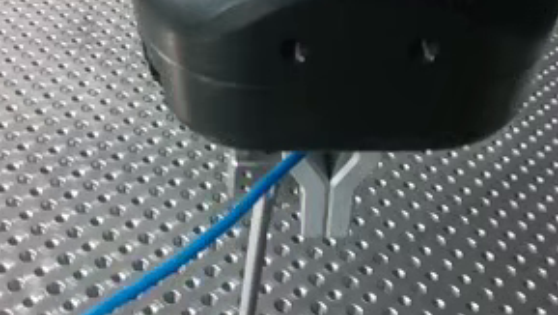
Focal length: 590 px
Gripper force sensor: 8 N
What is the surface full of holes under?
The black gripper housing

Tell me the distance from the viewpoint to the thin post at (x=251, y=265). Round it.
26 cm

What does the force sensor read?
8 N

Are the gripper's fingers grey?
Yes, the fingers are grey.

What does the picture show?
A black gripper housing with grey fingers, a blue cable and a thin grey rod over a perforated metal surface.

